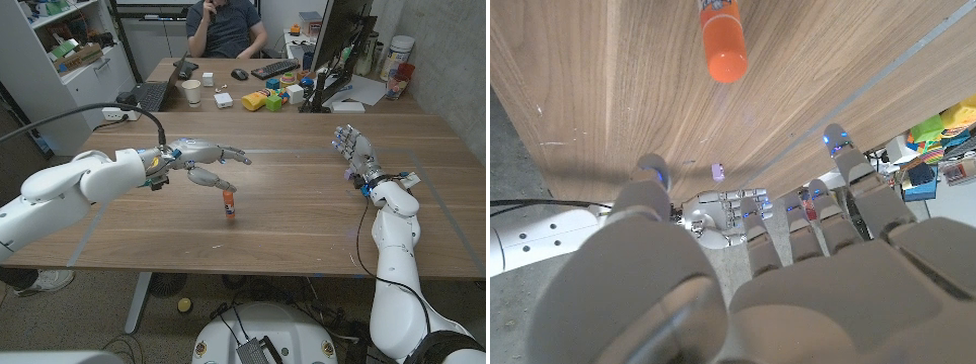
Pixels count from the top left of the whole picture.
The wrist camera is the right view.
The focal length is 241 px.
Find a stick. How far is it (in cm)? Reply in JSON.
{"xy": [719, 32], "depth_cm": 14.8}
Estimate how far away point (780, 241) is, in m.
1.189
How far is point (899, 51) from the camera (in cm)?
32.3
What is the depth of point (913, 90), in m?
0.419
